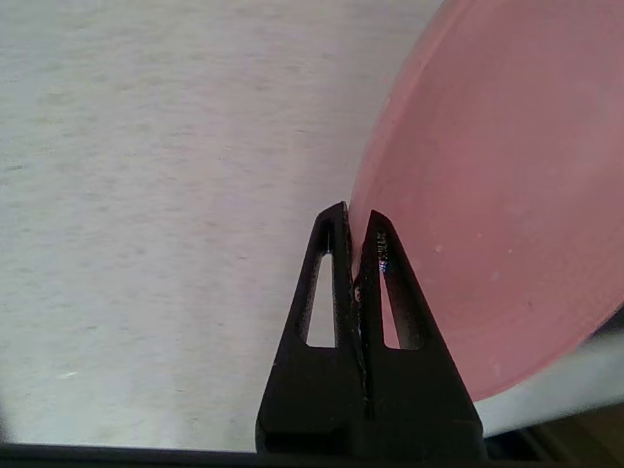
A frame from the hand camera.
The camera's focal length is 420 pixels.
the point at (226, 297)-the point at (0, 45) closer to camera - the point at (0, 45)
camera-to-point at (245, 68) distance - 8.8 inches
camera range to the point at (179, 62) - 8.3 inches
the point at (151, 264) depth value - 9.8 inches
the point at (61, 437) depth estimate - 10.9 inches
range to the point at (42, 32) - 7.4 inches
